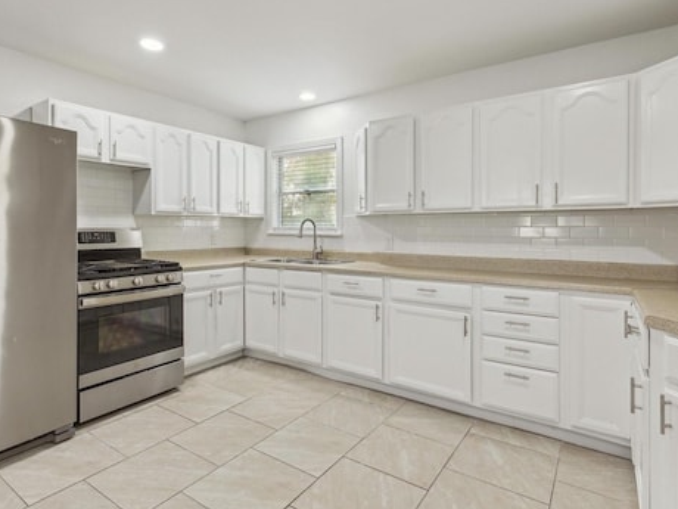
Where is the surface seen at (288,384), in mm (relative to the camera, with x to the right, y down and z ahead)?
(-425, 1041, 3434)

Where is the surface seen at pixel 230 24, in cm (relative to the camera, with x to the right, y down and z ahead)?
(-69, -146, 254)

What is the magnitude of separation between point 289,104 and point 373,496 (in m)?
3.49

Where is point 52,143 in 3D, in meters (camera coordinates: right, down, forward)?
(-1.65, -0.64, 2.25)

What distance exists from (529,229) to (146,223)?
3.22m

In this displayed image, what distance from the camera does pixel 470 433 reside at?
2760 mm

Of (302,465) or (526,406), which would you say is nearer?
(302,465)

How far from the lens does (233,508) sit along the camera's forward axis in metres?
1.91

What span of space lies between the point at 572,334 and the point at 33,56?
4088mm

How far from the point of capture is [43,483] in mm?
1987

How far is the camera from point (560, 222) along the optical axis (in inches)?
123

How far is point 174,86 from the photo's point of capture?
3611 mm

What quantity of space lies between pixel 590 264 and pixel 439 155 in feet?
4.13

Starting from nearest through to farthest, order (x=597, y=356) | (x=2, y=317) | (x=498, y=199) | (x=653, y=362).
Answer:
(x=653, y=362) → (x=2, y=317) → (x=597, y=356) → (x=498, y=199)

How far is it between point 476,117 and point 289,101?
1867mm

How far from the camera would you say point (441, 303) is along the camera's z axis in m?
2.98

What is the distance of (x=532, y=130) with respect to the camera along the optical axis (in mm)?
2920

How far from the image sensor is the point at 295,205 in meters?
4.54

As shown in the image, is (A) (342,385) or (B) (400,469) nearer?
(B) (400,469)

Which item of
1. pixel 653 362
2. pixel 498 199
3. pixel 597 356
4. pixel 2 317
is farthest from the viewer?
pixel 498 199

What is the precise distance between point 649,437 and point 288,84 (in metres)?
3.31

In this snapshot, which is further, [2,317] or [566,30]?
[566,30]

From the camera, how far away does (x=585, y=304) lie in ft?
8.33
